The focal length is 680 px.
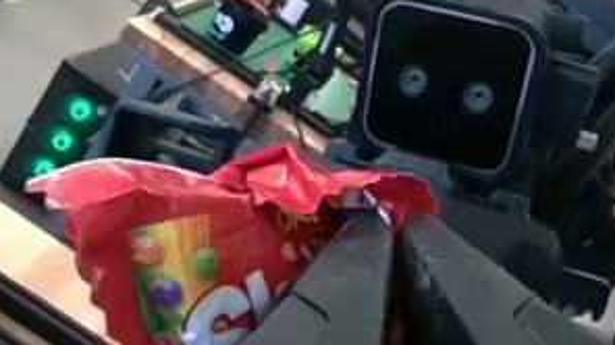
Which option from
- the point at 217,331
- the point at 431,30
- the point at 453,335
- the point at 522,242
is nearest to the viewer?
the point at 453,335

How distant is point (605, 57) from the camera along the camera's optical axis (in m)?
0.22

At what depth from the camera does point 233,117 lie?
62.34 inches

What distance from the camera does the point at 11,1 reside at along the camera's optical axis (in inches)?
138.82

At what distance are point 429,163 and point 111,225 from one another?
11.0cm

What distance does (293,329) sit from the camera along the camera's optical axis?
68 millimetres

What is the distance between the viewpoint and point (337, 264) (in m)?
0.08

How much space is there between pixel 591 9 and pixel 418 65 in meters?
0.08

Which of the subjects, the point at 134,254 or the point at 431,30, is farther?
the point at 431,30

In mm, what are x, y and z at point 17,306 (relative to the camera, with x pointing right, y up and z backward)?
(-253, -117, -607)

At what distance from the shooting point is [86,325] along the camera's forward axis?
651 millimetres

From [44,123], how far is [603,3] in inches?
82.92

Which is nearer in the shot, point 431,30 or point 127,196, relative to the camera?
point 127,196

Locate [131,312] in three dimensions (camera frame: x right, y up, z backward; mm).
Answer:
(-28, -22, -111)

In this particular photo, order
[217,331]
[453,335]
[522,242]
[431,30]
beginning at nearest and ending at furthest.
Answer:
1. [453,335]
2. [217,331]
3. [522,242]
4. [431,30]

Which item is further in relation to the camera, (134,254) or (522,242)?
(522,242)

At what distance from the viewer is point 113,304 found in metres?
0.11

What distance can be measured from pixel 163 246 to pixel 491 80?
105 millimetres

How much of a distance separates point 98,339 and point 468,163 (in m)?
0.53

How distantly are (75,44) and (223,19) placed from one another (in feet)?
6.65

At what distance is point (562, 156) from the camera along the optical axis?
0.726 feet

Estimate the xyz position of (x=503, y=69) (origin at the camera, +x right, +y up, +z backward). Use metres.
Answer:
(0.052, 0.027, -0.174)

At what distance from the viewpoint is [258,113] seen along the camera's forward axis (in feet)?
5.19
